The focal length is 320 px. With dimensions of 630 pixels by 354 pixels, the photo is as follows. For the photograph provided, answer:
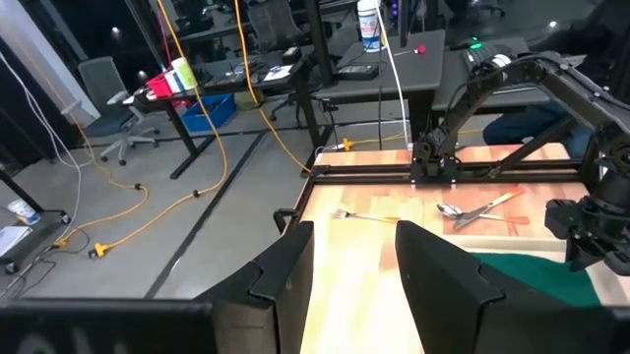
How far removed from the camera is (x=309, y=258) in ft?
0.298

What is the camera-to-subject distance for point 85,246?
101.37 inches

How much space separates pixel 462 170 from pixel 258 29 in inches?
118.63

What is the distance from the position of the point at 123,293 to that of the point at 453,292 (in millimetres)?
2485

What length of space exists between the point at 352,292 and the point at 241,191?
210.9cm

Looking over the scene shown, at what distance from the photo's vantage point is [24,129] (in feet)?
12.618

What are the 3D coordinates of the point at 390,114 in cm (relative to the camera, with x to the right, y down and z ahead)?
(64.7, -58.7, 285.1)

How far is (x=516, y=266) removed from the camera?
0.642 m

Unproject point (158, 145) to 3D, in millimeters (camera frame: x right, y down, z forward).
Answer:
(-1911, -422, 3812)

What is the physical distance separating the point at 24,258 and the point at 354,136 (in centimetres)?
295.0

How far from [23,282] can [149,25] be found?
8.704 ft

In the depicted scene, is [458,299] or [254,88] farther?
[254,88]

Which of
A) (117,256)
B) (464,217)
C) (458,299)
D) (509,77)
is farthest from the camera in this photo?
(117,256)

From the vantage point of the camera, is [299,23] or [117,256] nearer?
[117,256]

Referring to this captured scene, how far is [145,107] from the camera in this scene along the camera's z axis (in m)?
2.619

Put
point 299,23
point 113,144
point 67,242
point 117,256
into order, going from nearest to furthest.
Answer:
point 117,256, point 67,242, point 299,23, point 113,144

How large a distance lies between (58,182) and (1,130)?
0.987 m

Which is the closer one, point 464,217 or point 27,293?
point 464,217

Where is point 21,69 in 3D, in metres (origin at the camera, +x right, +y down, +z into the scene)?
(-3.549, -1.327, 3.778)

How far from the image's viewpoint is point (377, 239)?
795 mm

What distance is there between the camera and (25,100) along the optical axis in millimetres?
3807

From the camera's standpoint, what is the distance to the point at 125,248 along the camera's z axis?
2.425 metres

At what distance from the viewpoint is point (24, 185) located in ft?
12.544
